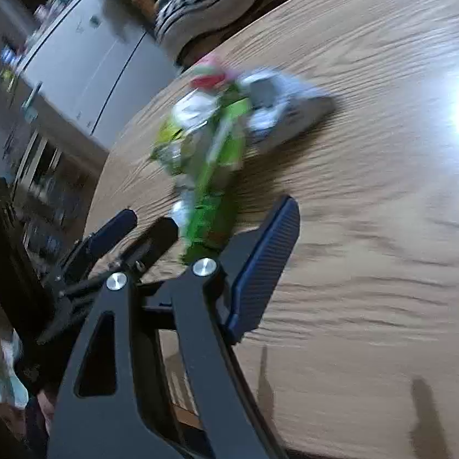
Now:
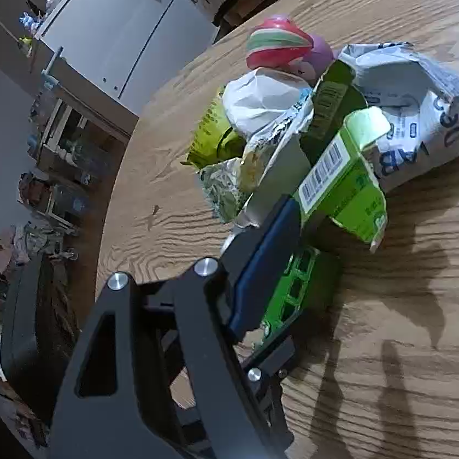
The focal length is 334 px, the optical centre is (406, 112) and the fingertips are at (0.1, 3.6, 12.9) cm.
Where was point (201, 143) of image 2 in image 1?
[160, 140]
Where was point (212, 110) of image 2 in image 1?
[167, 121]
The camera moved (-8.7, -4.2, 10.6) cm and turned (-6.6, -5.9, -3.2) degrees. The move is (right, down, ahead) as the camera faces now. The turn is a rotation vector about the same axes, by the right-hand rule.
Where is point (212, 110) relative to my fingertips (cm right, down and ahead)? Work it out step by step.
In image 1: (167, 121)
Lens distortion: large, but it has little effect on this depth
Corrected for the turn = (167, 121) rotated by (6.6, 5.9, 3.2) degrees = (215, 71)
Disparity in y = 71 - 110 = -39 px
Pixels from centre = 71 - 112 = -41 px
Depth = (focal length * move down - pixels from centre * move ahead) / disparity = (334 * (-4.2) - (-41) * 10.6) / (-39) = (-1402.8 - (-434.6)) / (-39) = -968.2 / (-39) = 24.8 cm
Right of the camera ~ -16.5 cm
Down from the camera ~ -0.2 cm
From the fingertips = (right, down, depth) - fingertips = (-16.5, -0.2, 24.8) - (0.1, 3.6, 12.9) = (-16.6, -3.8, 11.9) cm
If I closed now, would that point be between the fingertips? no
